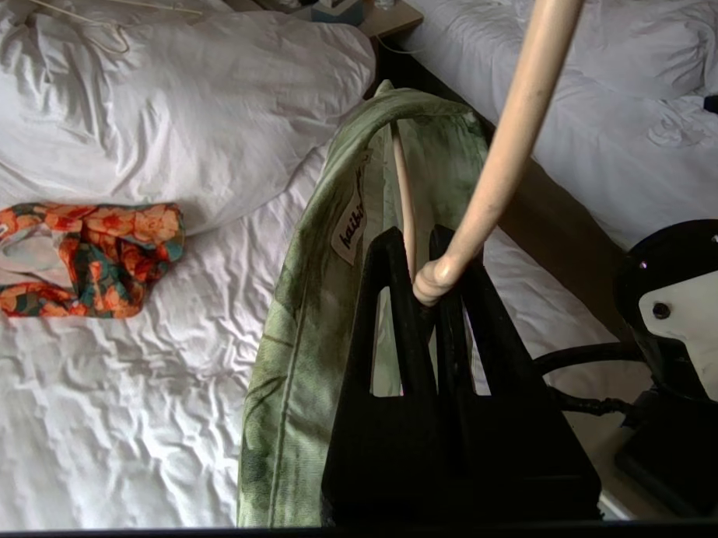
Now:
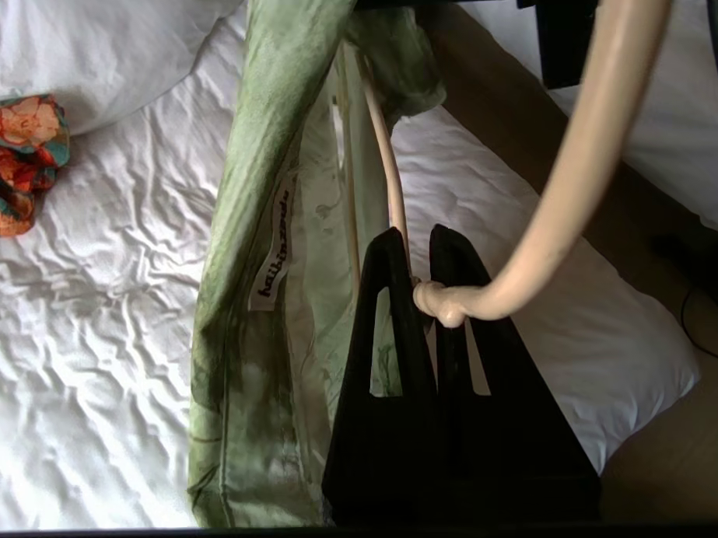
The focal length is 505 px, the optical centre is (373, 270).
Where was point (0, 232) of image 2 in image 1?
[114, 313]
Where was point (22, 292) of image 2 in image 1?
[125, 368]
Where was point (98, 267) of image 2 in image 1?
[191, 351]
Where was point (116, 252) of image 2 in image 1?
[208, 339]
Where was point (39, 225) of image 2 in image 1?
[145, 311]
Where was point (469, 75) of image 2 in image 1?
[521, 201]
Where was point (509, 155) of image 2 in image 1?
[559, 275]
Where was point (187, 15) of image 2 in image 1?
[289, 145]
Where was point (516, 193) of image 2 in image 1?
[571, 311]
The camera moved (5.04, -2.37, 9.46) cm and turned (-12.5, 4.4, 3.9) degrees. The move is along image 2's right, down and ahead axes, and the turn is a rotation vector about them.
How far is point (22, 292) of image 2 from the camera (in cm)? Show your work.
In image 1: (125, 368)
Lens distortion: small
Corrected for the turn = (125, 368) rotated by (12.5, -4.4, -3.9) degrees = (85, 277)
Shift in x = 85 - 22 = 63 px
Pixels from centre = 85 - 373 = -288 px
Depth = (focal length * move right - pixels from centre * move ahead) / shift = (505 * 5.04 - (-288) * 9.46) / 63 = (2545.2 - (-2724.48)) / 63 = 5269.68 / 63 = 83.6 cm
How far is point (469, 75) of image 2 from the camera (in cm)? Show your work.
In image 1: (521, 201)
Lens distortion: small
Corrected for the turn = (521, 201) rotated by (12.5, -4.4, -3.9) degrees = (478, 77)
Shift in x = 478 - 469 = 9 px, too small to triangulate
Estimated depth ≈ 181.1 cm
